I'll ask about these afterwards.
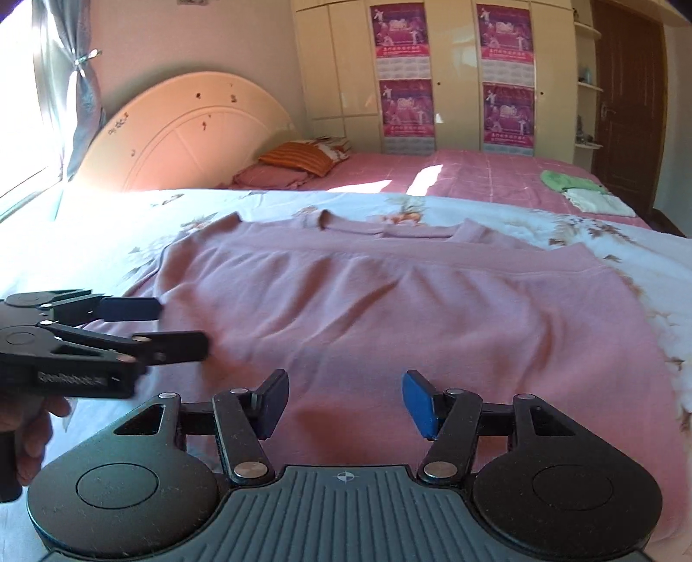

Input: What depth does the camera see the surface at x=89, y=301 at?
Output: Somewhere near 0.18 meters.
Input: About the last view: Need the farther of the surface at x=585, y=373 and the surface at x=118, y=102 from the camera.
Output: The surface at x=118, y=102 is the farther one.
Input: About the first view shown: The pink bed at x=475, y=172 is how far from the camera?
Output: The depth is 1.30 meters.
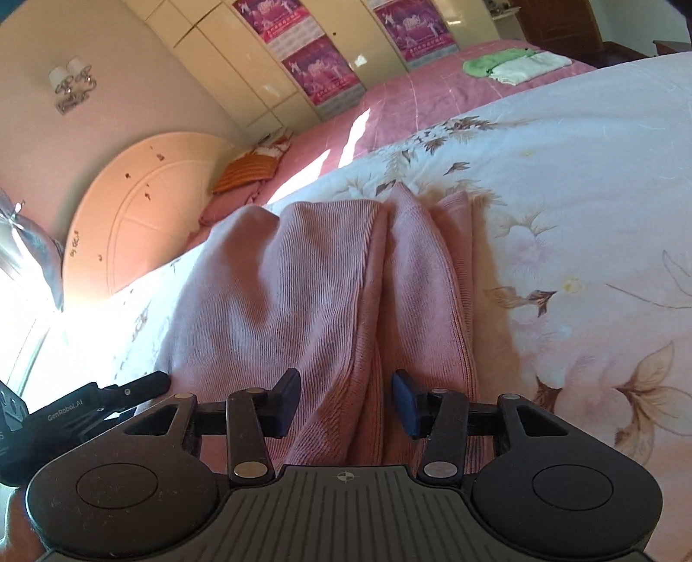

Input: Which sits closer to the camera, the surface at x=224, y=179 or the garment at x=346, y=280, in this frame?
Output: The garment at x=346, y=280 is closer.
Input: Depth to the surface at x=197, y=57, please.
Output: Approximately 1.72 meters.
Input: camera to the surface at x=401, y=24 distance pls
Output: 1.55 meters.
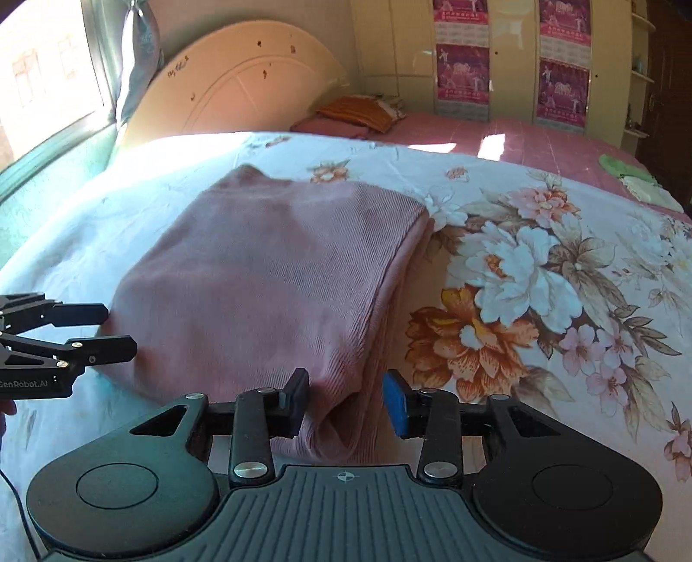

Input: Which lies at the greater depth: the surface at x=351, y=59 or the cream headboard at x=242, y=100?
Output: It would be the surface at x=351, y=59.
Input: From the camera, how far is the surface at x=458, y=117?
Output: 2.04 meters.
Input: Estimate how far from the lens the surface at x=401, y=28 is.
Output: Around 1.69 meters.
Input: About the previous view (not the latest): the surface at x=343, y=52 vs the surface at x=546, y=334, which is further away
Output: The surface at x=343, y=52 sits farther back.
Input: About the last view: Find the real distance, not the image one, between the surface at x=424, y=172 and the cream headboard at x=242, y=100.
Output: Close to 1.16 meters.
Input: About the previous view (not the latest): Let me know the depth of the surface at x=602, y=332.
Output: I'd estimate 0.12 meters.
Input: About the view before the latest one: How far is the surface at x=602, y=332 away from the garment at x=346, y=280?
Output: About 0.14 meters, straight-line.
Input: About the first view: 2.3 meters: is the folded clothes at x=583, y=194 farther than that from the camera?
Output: No.
